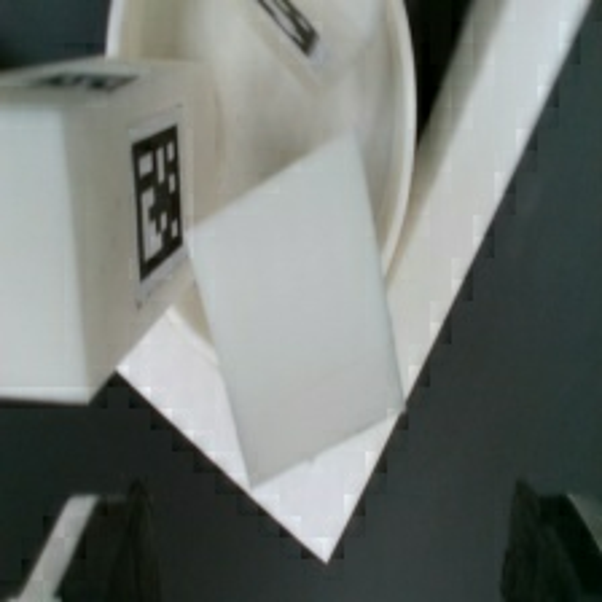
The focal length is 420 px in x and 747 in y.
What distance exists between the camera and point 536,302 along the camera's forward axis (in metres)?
0.178

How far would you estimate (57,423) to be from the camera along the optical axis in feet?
0.642

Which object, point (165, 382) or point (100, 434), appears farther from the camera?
point (100, 434)

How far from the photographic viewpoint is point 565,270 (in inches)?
6.87

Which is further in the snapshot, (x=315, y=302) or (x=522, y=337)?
(x=522, y=337)

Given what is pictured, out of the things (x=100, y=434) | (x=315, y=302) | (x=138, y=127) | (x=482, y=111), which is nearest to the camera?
(x=315, y=302)

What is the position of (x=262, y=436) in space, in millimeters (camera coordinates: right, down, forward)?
(-9, 16, 86)

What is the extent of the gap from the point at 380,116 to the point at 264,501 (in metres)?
0.093

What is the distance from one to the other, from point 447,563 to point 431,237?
0.111m

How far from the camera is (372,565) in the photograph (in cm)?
20.9

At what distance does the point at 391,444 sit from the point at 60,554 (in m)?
0.149

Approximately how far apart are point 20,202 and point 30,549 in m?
0.175

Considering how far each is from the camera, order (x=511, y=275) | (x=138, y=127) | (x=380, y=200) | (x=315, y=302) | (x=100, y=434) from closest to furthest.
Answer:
(x=315, y=302), (x=138, y=127), (x=380, y=200), (x=511, y=275), (x=100, y=434)

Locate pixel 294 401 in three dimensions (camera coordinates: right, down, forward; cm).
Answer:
(-0.2, 1.2, 8.4)

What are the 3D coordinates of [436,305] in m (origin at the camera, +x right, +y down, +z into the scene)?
(0.045, 0.002, 0.146)

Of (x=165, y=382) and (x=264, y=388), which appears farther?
(x=165, y=382)

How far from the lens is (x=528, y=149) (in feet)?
0.541

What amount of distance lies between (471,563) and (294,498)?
99mm

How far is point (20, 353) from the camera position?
86mm

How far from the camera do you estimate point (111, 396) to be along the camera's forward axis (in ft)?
0.629

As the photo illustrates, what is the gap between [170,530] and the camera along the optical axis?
0.207 meters

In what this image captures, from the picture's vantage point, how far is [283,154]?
156 millimetres
